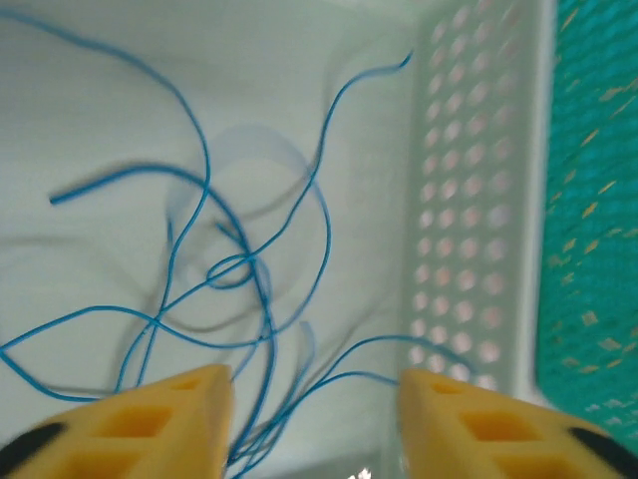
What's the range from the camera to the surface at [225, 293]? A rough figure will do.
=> It's 0.19 m away.
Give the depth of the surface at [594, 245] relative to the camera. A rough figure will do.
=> Maybe 0.22 m.
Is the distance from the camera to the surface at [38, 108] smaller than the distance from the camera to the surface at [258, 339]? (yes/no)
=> Yes
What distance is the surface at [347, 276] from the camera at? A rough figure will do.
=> It's roughly 0.22 m from the lens.
